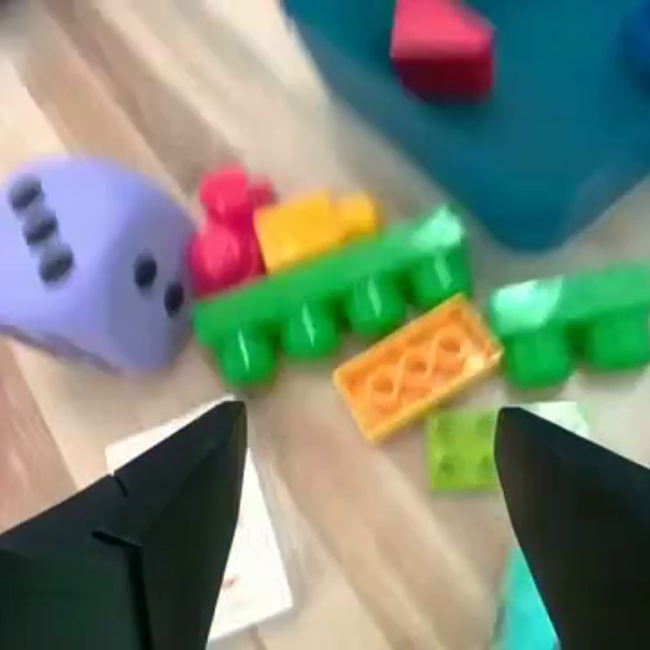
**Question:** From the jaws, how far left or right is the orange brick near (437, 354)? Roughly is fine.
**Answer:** right 0.04 m

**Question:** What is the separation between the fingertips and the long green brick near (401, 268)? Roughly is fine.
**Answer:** 0.15 m

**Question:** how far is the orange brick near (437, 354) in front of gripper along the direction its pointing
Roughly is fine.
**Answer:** 0.13 m

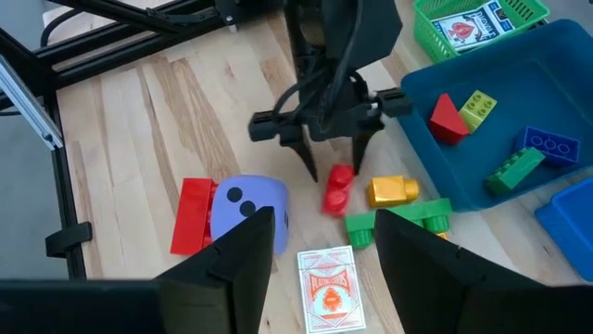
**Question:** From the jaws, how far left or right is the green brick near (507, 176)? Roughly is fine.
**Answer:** right 0.24 m

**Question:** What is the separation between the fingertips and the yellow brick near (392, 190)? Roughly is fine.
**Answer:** 0.28 m

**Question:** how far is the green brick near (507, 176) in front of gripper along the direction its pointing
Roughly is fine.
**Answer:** 0.24 m

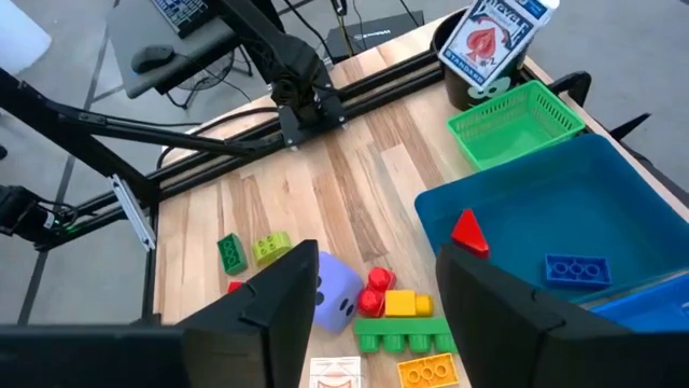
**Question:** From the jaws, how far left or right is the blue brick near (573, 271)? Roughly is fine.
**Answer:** right 0.26 m

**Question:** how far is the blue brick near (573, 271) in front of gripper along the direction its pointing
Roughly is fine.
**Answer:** 0.26 m

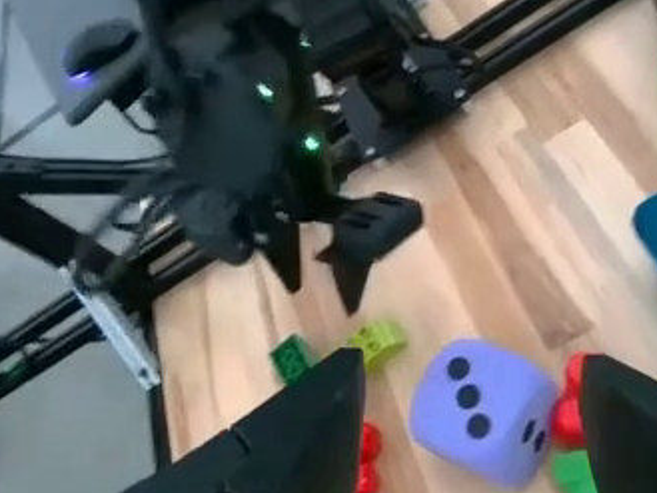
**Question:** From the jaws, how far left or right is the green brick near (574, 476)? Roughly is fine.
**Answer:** right 0.10 m

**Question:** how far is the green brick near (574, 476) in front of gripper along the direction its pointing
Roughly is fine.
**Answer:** 0.26 m

